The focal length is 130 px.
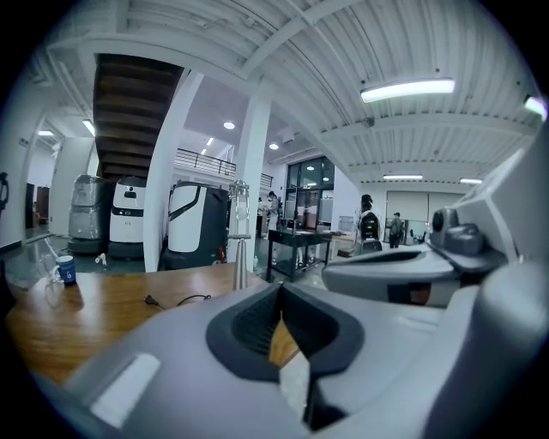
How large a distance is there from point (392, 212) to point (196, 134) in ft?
28.210

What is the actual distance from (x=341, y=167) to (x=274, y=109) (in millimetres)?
2388

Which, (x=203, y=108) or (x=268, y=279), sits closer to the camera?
(x=268, y=279)

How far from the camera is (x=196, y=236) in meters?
1.277

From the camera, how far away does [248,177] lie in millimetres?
1208

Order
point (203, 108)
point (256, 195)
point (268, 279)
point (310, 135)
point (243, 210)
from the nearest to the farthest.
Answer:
1. point (243, 210)
2. point (256, 195)
3. point (268, 279)
4. point (310, 135)
5. point (203, 108)

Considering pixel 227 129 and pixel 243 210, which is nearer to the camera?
pixel 243 210

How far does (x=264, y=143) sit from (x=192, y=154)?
5.666 metres

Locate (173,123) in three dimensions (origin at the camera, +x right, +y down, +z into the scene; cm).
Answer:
(-105.4, -97.4, 91.4)

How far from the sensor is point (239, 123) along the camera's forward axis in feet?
13.386

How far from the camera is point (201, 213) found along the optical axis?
1.301 metres

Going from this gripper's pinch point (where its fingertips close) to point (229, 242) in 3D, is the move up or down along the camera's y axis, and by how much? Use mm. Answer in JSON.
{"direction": "down", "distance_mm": 186}

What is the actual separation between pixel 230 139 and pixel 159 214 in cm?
535.0

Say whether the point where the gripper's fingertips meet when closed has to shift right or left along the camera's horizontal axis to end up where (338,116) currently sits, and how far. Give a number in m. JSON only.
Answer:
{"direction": "right", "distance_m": 0.993}

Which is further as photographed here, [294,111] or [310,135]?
[310,135]

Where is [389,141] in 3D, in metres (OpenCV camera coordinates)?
(2.246, -1.584, 1.899)

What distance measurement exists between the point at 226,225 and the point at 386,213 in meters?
5.222

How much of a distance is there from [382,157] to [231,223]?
362.9cm

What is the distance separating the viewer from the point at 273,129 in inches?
181.57

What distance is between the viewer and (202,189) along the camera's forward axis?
4.254ft

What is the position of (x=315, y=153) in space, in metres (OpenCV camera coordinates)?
(1.686, -2.998, 5.375)

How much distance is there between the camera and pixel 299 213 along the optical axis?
6527mm

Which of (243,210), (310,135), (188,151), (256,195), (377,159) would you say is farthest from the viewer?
(188,151)

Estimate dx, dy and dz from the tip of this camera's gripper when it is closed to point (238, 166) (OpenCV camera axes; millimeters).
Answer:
(-430, -617, 1171)

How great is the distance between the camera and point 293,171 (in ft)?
22.528

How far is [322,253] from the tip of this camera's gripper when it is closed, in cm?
281.1

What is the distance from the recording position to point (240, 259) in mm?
293
